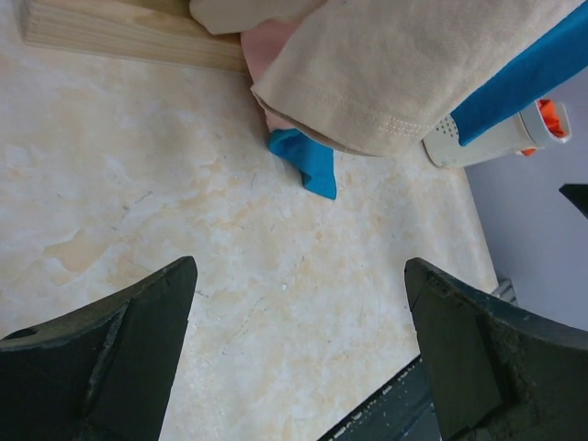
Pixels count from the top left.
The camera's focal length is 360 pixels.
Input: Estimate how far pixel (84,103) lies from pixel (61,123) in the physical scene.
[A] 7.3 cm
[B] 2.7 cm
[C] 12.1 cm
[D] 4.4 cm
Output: [B] 2.7 cm
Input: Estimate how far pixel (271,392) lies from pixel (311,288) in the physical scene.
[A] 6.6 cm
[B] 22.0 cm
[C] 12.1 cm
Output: [C] 12.1 cm
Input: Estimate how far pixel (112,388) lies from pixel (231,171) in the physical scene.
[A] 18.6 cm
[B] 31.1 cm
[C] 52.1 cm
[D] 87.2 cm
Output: [B] 31.1 cm
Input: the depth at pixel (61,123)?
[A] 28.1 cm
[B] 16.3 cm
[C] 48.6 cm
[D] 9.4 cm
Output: [A] 28.1 cm
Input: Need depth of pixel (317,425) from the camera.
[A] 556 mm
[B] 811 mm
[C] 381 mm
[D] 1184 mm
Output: [C] 381 mm
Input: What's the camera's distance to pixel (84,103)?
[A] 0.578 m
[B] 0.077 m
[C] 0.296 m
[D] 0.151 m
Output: [C] 0.296 m
